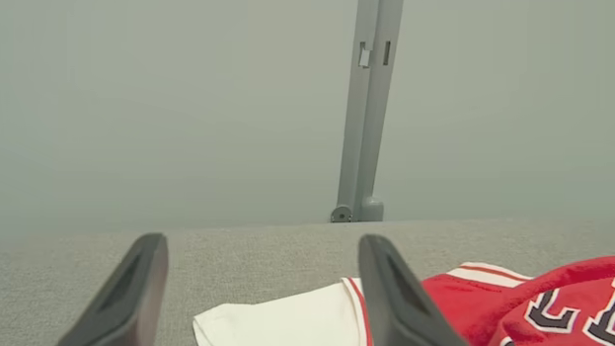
Input: Point column 455, row 212 — depth?
a: 89.3 centimetres b: 46.9 centimetres
Output: a: 89.3 centimetres
Input: how far between point column 33, row 8 and point column 455, row 212
a: 73.9 centimetres b: 609.4 centimetres c: 149.3 centimetres d: 301.6 centimetres
Output: a: 73.9 centimetres
Input: Tell me the distance from the viewpoint to point column 312, row 97.
a: 104.3 centimetres b: 206.1 centimetres c: 146.6 centimetres d: 74.2 centimetres
Output: d: 74.2 centimetres
Input: Which of these is closer to the viewer: point column 33, row 8 or point column 387, row 130?
a: point column 387, row 130 b: point column 33, row 8
Output: b: point column 33, row 8
